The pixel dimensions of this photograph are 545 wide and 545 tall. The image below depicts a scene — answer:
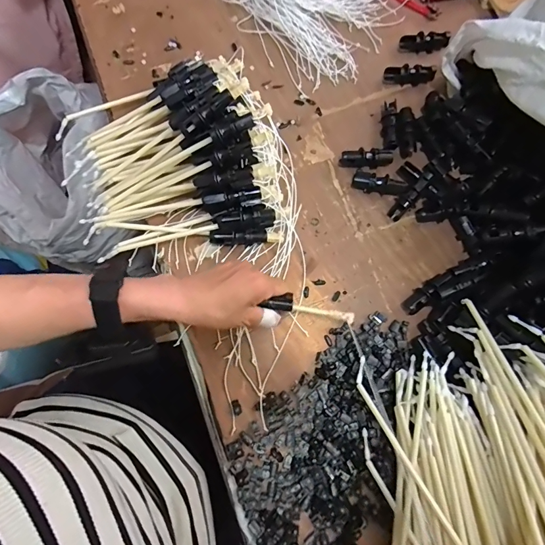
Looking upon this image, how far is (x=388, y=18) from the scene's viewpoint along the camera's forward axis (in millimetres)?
532

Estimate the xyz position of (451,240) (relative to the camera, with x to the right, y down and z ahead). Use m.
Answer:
(0.227, -0.040, 0.469)

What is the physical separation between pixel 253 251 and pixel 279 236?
0.035 m

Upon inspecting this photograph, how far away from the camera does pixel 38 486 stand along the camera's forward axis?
20.4cm

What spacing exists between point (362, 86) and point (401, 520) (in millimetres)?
520

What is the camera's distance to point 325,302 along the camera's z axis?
439 millimetres

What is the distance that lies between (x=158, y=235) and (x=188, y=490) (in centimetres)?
26.5

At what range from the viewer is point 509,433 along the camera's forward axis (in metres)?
0.346

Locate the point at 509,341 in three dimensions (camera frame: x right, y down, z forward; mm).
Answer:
(236, 69, 369)

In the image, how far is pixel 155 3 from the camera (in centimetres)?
52.8

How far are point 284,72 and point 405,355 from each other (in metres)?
0.405

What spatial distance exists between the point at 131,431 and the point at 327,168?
14.94 inches

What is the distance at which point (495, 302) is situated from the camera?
400 mm

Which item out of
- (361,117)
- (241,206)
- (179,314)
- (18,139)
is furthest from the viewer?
(18,139)

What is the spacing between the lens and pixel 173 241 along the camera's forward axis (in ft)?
1.434

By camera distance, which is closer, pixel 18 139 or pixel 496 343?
pixel 496 343

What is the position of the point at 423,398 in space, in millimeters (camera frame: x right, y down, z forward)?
(154, 128, 377)

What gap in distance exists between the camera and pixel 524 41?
36.5 centimetres

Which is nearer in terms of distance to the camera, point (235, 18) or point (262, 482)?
point (262, 482)

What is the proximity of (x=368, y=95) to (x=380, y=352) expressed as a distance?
1.138 feet

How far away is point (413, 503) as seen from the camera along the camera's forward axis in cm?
36.0

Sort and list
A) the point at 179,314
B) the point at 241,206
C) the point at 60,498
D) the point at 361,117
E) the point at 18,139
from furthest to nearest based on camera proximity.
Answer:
the point at 18,139 → the point at 361,117 → the point at 241,206 → the point at 179,314 → the point at 60,498

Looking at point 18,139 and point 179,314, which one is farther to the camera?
point 18,139
